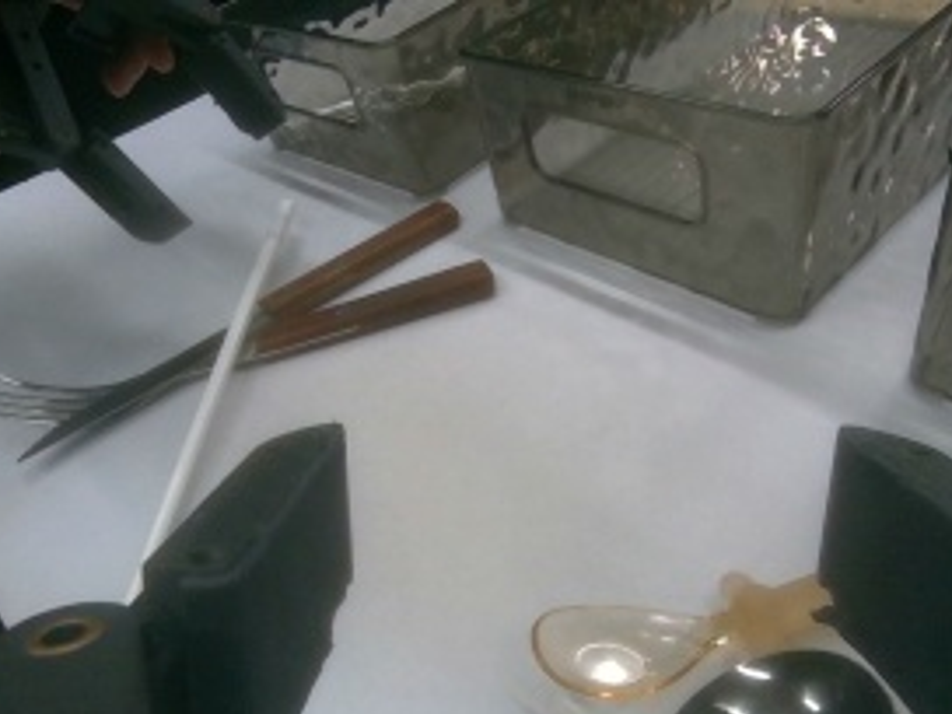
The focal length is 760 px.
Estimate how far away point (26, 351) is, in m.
0.35
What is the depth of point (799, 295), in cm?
25.6
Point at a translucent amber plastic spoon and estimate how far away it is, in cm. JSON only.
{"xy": [614, 652], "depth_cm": 19.3}
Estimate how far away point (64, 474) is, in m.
0.28
